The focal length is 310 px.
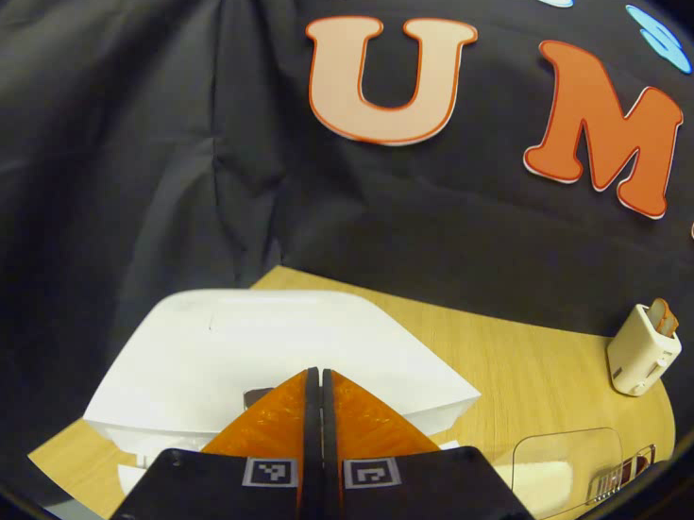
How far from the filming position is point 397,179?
1.891ft

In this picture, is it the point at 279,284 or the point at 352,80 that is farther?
the point at 279,284

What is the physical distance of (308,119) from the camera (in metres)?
0.597

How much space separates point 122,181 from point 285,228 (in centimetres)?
43.3

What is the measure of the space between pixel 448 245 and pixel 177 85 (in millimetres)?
757

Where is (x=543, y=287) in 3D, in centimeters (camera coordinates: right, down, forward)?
(44.9, 7.5, 58.1)

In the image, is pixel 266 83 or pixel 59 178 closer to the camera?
pixel 59 178

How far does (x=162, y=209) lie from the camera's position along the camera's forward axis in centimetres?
60.0

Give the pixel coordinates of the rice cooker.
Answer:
(278, 357)

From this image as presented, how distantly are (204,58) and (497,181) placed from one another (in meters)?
0.782

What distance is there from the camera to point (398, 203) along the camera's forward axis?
1.972ft

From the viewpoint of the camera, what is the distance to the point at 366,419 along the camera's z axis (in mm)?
105

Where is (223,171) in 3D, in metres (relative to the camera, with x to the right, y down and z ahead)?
(-0.307, -0.252, 0.679)

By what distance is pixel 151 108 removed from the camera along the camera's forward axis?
487mm

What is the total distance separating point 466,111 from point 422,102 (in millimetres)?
86

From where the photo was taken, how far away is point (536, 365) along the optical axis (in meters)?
0.521

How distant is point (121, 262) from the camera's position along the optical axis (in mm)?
556

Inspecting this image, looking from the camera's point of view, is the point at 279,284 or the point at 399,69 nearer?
the point at 399,69
